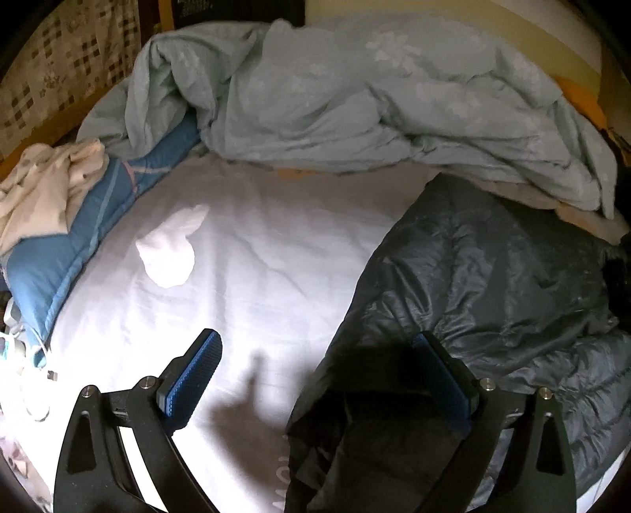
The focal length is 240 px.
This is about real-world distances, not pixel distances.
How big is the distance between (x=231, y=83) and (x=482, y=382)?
1.890ft

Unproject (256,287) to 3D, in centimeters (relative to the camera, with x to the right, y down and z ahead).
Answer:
(-5.2, 2.2, 21.4)

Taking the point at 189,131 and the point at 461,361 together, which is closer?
the point at 461,361

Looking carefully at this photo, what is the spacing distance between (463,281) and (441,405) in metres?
0.07

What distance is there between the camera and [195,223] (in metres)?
0.28

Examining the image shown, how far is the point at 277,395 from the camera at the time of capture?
0.15 meters

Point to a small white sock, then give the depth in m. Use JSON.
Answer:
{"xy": [170, 253], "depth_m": 0.248}

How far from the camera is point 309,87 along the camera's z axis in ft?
1.16

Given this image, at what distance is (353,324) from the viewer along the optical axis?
0.374 ft

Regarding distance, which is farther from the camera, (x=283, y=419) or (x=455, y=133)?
(x=455, y=133)

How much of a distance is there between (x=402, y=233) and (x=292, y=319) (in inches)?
4.29

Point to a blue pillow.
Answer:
[78,229]

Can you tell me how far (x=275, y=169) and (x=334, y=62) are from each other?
0.840 ft

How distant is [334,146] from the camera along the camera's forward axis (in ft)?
1.07

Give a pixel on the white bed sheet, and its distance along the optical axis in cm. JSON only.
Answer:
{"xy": [256, 276], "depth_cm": 22.2}

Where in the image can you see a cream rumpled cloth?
(43, 193)

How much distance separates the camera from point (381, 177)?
0.34m

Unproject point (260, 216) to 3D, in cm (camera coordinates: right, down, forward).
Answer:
(-6.3, -5.5, 27.8)

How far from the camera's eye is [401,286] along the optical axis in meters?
0.12

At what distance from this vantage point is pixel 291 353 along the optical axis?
17.4 cm
